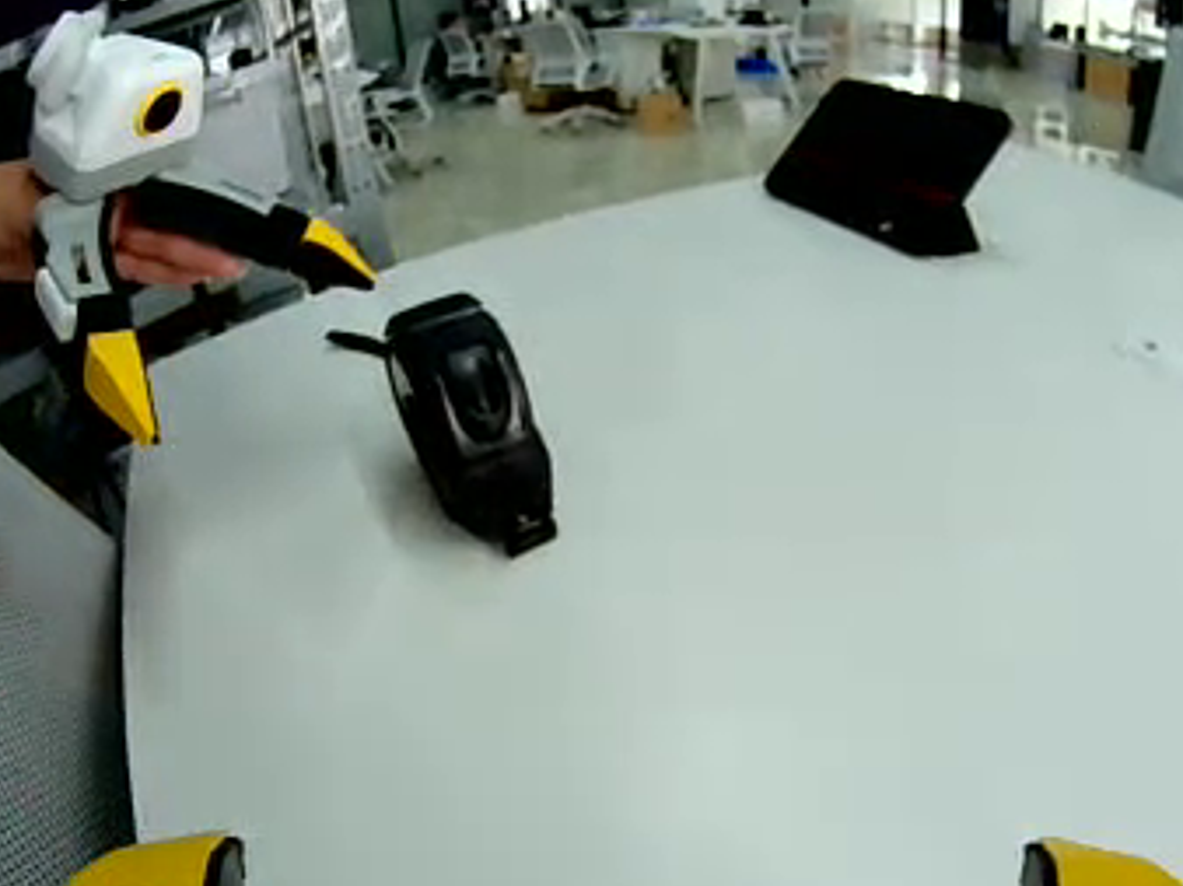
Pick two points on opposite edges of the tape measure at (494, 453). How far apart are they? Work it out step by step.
Physical span ≈ 11.5 cm
Edge pixels: (402, 312), (550, 537)
Apparent span = sqrt((550 - 402)^2 + (537 - 312)^2) = 269 px
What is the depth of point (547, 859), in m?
0.195
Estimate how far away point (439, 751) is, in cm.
22.7
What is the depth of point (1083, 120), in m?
3.996
